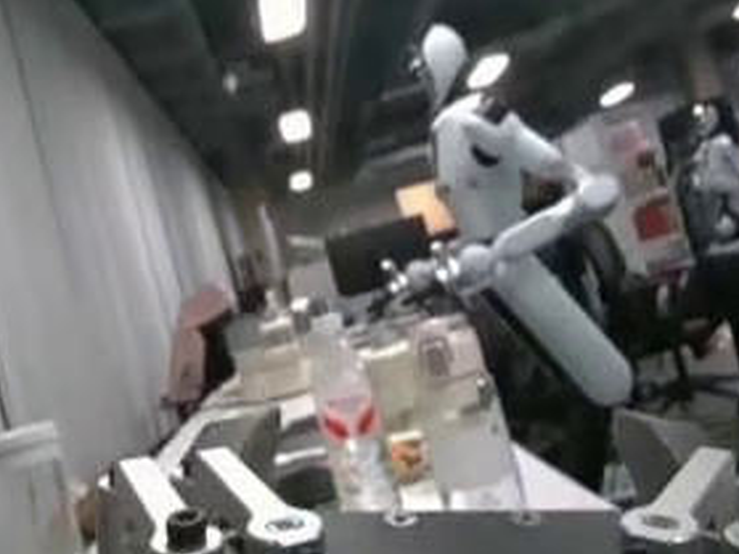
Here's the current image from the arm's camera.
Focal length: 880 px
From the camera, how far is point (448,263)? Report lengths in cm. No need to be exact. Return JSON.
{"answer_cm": 204}
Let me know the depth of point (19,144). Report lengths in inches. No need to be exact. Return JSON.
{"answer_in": 154}
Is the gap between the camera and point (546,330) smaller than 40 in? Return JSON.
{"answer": false}
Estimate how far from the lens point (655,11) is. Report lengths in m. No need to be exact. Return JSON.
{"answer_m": 7.50}
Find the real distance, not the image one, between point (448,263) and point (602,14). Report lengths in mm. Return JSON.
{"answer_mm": 6333}
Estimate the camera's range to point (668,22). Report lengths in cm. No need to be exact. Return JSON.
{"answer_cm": 748}
